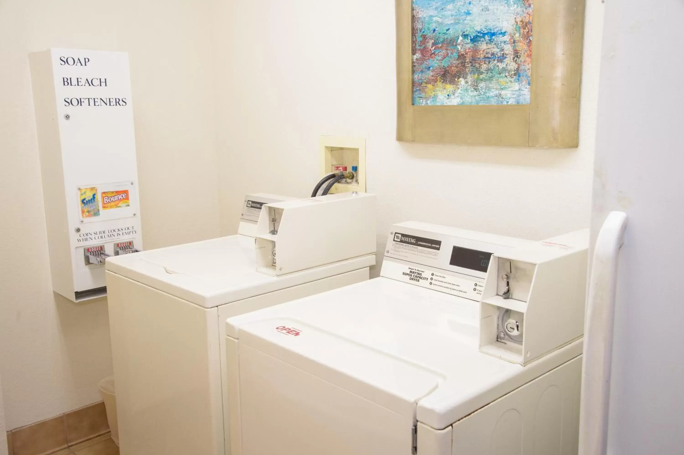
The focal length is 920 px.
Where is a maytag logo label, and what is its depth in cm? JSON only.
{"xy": [418, 241], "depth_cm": 241.4}
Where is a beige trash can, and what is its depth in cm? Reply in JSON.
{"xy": [110, 406], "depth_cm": 305.1}
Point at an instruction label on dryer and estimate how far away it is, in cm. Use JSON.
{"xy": [434, 278], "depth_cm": 235.8}
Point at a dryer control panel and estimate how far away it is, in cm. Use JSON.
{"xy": [443, 257], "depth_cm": 234.6}
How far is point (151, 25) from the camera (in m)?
3.257
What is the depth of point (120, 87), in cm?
296.5
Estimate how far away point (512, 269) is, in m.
1.988
